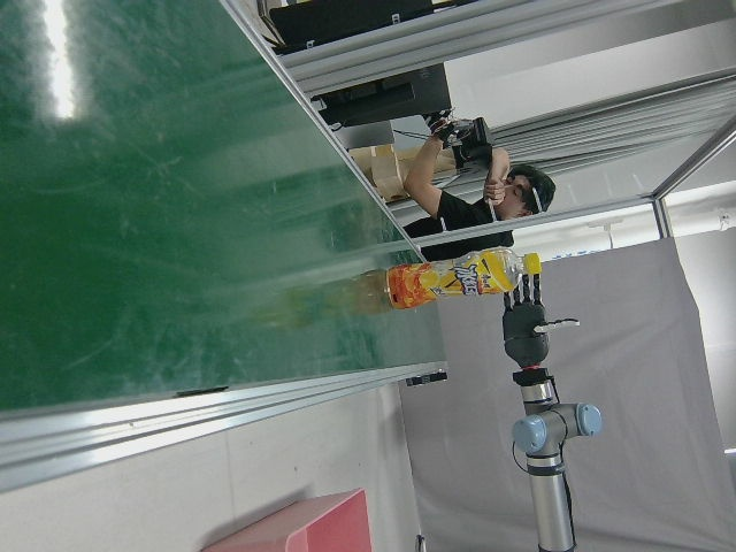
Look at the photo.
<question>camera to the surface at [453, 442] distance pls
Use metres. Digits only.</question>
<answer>1.7</answer>
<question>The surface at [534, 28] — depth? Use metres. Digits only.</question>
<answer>0.6</answer>
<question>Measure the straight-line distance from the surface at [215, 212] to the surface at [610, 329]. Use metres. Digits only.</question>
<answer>1.6</answer>
